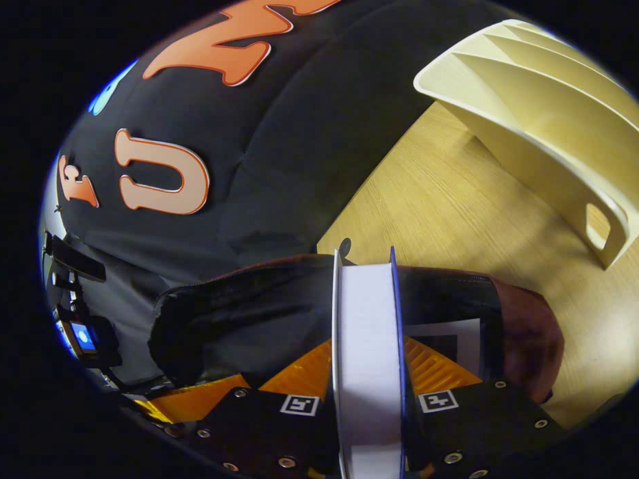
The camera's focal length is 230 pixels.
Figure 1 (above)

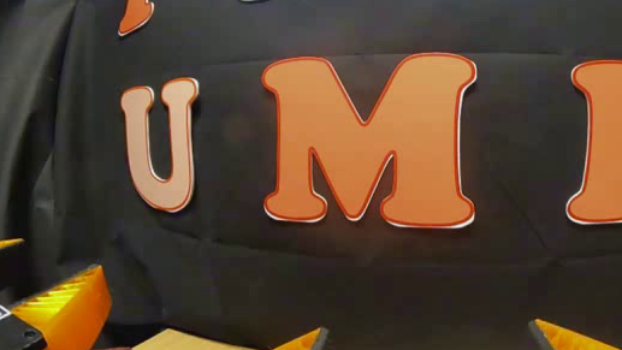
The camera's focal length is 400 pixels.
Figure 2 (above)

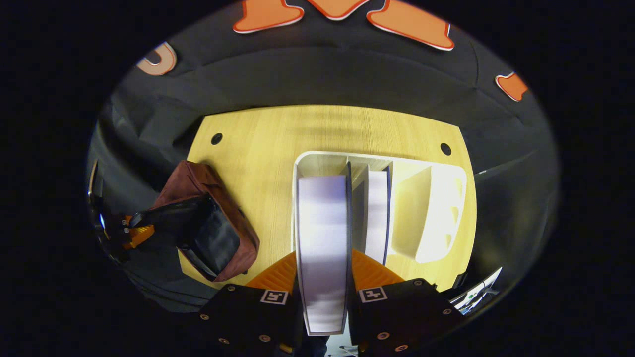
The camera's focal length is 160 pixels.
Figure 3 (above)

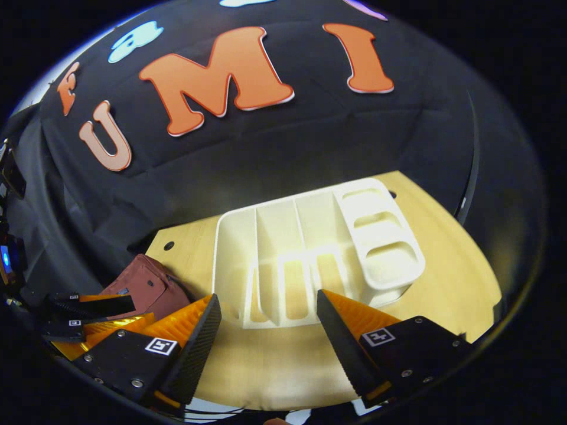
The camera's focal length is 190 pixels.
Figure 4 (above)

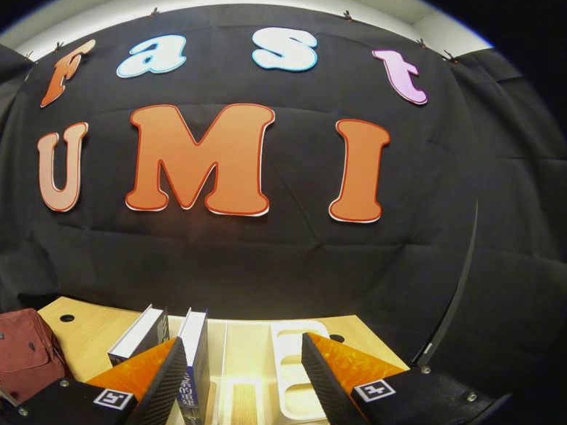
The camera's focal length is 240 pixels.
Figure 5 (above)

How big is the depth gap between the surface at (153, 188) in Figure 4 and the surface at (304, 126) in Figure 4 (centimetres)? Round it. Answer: 9 centimetres.
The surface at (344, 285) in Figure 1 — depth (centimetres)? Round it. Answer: 13 centimetres.
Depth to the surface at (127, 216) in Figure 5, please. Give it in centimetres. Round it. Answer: 51 centimetres.
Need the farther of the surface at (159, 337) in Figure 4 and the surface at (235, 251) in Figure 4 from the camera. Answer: The surface at (235, 251) in Figure 4.
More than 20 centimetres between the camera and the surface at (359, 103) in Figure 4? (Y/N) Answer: Y.
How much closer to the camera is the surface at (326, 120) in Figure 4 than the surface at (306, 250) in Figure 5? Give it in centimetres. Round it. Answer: 12 centimetres.
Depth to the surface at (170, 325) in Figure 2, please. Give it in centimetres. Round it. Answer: 81 centimetres.
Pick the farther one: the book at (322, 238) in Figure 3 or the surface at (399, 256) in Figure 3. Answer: The surface at (399, 256) in Figure 3.
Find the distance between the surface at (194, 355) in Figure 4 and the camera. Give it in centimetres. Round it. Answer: 6 centimetres.
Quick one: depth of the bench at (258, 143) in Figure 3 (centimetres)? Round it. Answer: 45 centimetres.
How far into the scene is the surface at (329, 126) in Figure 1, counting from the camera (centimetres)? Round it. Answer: 45 centimetres.
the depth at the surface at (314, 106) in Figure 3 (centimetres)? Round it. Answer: 46 centimetres.
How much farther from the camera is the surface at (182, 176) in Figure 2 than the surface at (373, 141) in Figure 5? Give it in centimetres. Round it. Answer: 19 centimetres.
